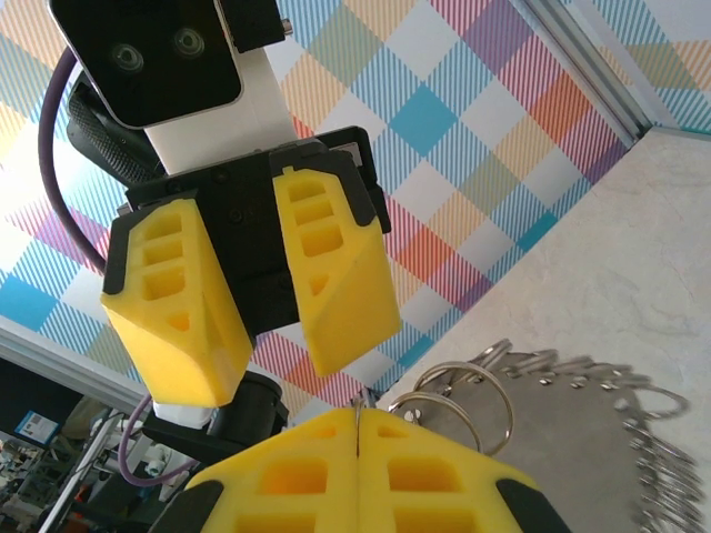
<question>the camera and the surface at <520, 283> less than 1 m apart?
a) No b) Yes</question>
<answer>b)</answer>
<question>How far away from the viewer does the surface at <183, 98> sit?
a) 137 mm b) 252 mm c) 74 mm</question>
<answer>a)</answer>
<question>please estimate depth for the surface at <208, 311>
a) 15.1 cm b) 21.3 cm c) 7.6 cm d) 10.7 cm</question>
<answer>d)</answer>
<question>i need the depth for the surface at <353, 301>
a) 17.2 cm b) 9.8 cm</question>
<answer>b)</answer>
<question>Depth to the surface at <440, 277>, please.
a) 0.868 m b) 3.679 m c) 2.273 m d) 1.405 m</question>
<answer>a)</answer>
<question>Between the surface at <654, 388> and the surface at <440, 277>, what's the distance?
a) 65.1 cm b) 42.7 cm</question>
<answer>b)</answer>
